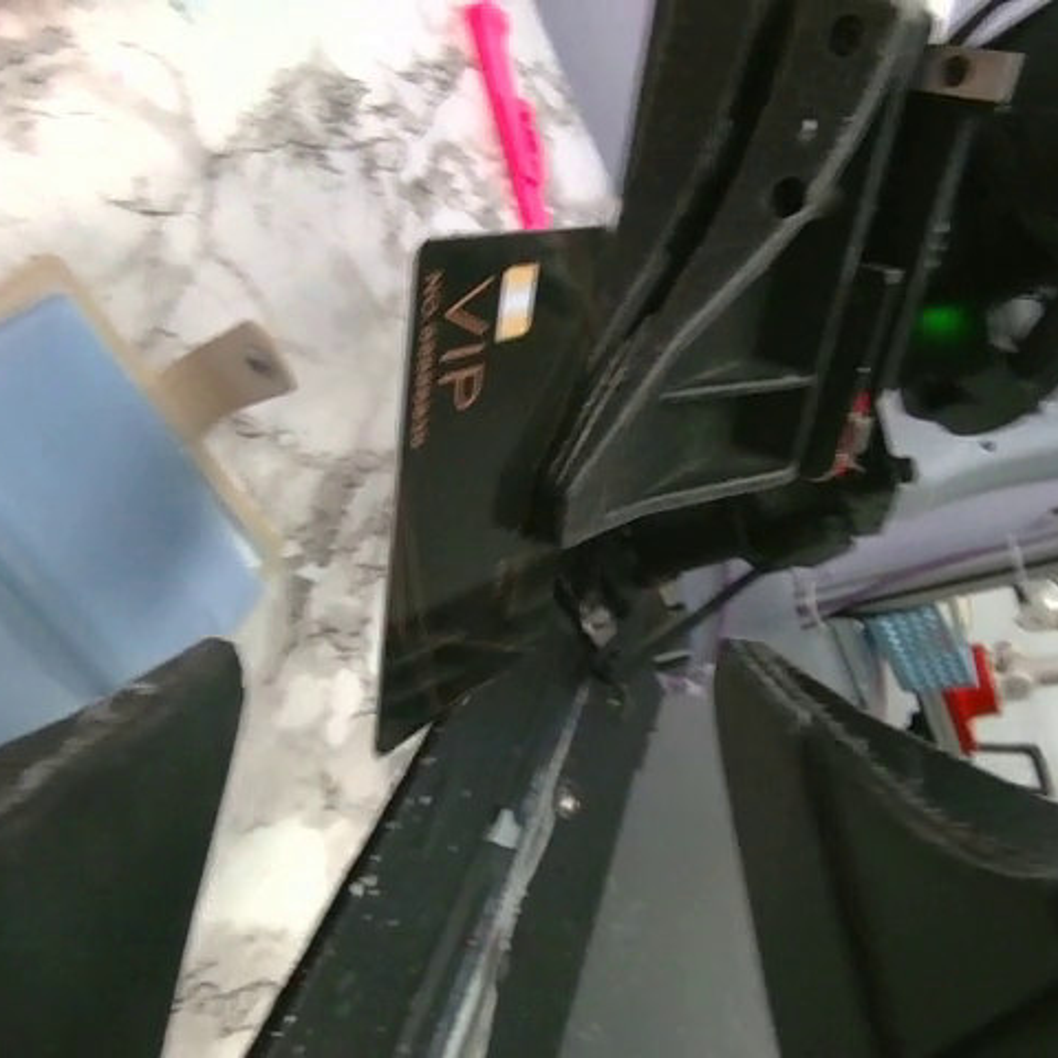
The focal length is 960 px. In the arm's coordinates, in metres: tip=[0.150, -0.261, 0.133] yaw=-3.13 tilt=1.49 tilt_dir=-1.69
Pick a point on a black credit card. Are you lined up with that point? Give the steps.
Black credit card: at (501, 314)
Where the gripper would land if it went straight down: (14, 789)
Gap right in the picture ~ -0.023 m, after correcting for the viewing angle (in raw pixels, the point is right of the landing spot)
Gap up in the picture ~ 0.044 m
Picture right, in the arm's axes = (cos(yaw), sin(yaw)) = (cos(-3.13), sin(-3.13)) = (-1.000, -0.012)
Picture up, in the arm's axes = (-sin(yaw), cos(yaw)) = (0.012, -1.000)
Move = gap right * picture right + gap up * picture up = -0.023 * (-1.000, -0.012) + 0.044 * (0.012, -1.000) = (0.024, -0.044) m
Goal = tip + move = (0.150, -0.261) + (0.024, -0.044) = (0.174, -0.305) m
Length of the move = sqrt(0.024**2 + (-0.044)**2) = 0.050 m
Lined up (within 0.02 m)? 0.050 >= 0.02, so no
